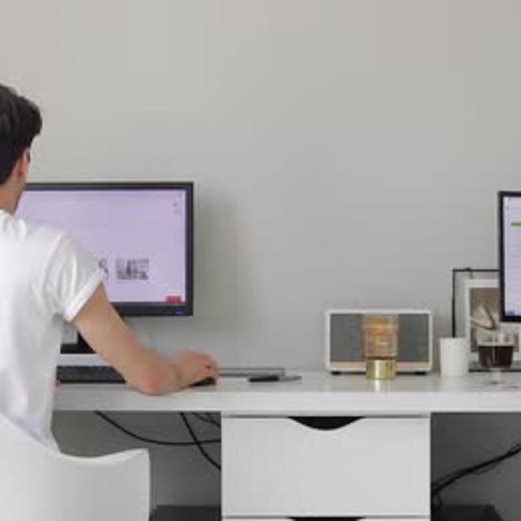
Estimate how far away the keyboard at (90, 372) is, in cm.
239.6
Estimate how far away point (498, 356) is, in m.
2.41
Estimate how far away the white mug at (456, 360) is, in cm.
260.0
